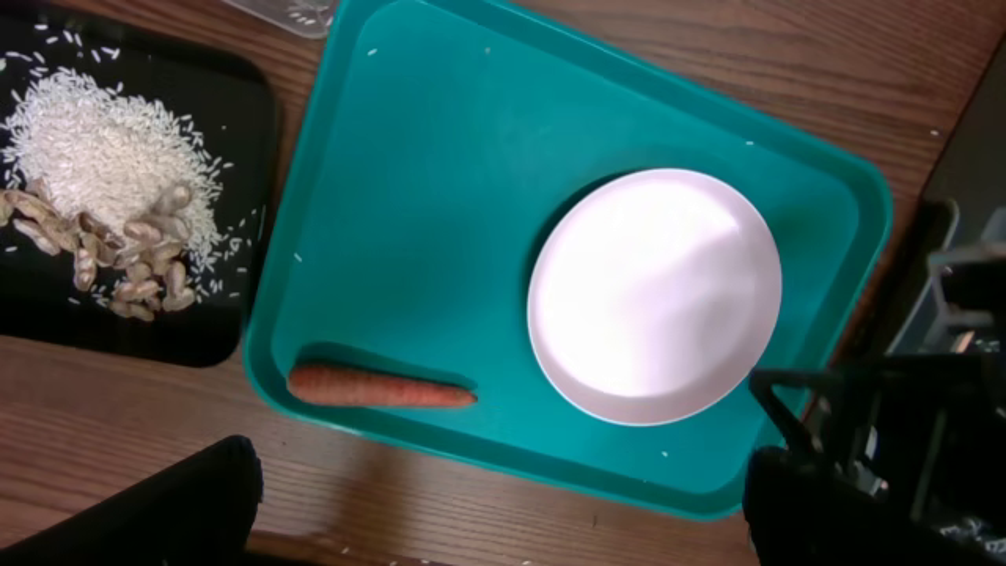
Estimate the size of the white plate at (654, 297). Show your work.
Real span ≈ 18.8 cm
Edges: (654, 170), (654, 423)
Span in pixels = 423 - 170 = 253 px
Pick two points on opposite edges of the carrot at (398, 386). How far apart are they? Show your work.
Real span ≈ 11.8 cm
Edges: (288, 384), (462, 388)
Span in pixels = sqrt((462 - 288)^2 + (388 - 384)^2) = 174 px
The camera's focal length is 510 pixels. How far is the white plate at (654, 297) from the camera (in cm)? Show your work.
Depth = focal length * real span / span in pixels = 510 * 18.8 / 253 = 37.9 cm
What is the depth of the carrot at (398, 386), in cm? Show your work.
Depth = focal length * real span / span in pixels = 510 * 11.8 / 174 = 34.6 cm
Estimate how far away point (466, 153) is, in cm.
33.7
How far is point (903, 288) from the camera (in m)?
0.393
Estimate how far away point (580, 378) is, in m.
0.380
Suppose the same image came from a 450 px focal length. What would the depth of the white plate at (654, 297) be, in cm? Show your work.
Depth = focal length * real span / span in pixels = 450 * 18.8 / 253 = 33.4 cm
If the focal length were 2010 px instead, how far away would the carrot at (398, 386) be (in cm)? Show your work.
Depth = focal length * real span / span in pixels = 2010 * 11.8 / 174 = 136.3 cm
